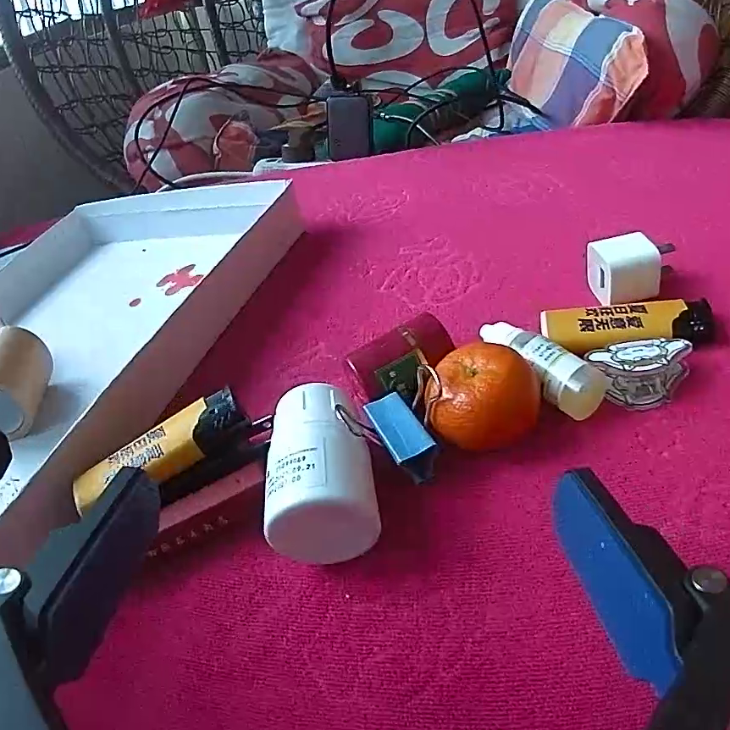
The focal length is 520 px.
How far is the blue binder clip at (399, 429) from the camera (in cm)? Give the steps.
Real size ~ 3.5 cm
Edges: (376, 398), (432, 475)
Apparent size = sqrt((432 - 376)**2 + (475 - 398)**2) = 95 px
Distance = focal length * real size / apparent size = 520 * 3.5 / 95 = 19.2 cm
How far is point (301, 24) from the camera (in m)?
0.79
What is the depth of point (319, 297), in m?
0.29
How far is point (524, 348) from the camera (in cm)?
19.5
